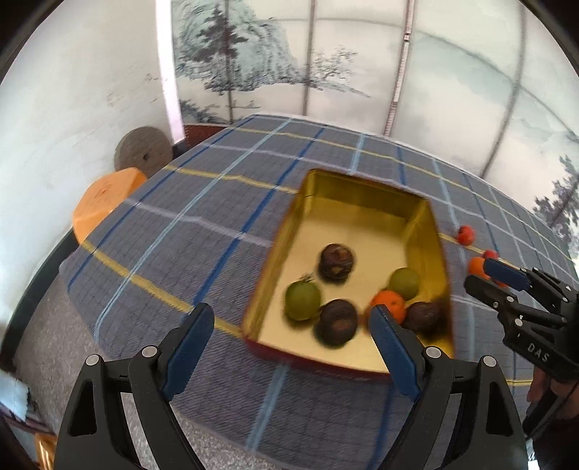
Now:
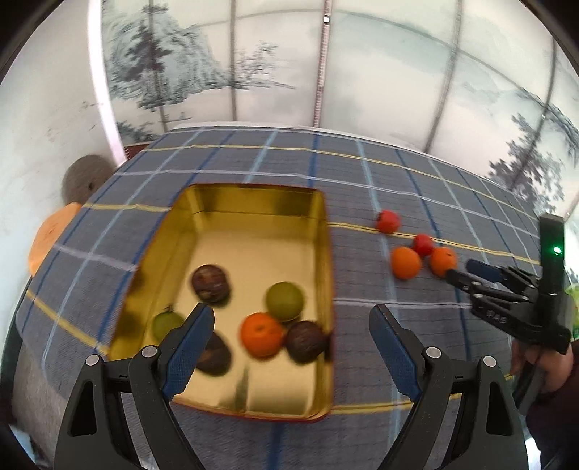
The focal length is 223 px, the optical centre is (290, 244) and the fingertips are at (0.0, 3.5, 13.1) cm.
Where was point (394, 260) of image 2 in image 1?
[470, 267]
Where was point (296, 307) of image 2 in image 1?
[417, 290]
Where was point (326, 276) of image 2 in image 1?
[434, 269]
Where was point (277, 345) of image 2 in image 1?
[403, 319]
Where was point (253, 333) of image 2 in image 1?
[390, 306]
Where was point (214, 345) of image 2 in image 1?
[351, 314]
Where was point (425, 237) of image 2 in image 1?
[490, 254]
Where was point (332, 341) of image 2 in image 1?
[449, 322]
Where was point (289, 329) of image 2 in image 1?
[410, 308]
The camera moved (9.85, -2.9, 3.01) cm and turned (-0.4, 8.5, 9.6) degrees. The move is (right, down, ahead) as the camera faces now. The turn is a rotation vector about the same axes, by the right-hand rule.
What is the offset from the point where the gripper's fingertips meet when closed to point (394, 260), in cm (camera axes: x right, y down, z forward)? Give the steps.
In image 1: (470, 267)
Lens distortion: too large to triangulate
Depth ≈ 23.3 cm
Right of the camera ≈ 11.9 cm
Down from the camera ≈ 1.7 cm
Offset = (right, down, depth) − fingertips = (11.9, 1.7, 23.3) − (0.0, 3.5, 13.1) = (11.9, -1.8, 10.2) cm
Between the fingers? no
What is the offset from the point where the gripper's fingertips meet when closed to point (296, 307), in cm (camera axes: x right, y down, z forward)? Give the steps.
In image 1: (417, 290)
Lens distortion: too large to triangulate
Depth ≈ 18.4 cm
Right of the camera ≈ 0.5 cm
Down from the camera ≈ 5.4 cm
Offset = (right, down, depth) − fingertips = (0.5, 5.4, 18.4) − (0.0, 3.5, 13.1) = (0.5, 1.9, 5.3) cm
Between the fingers? no
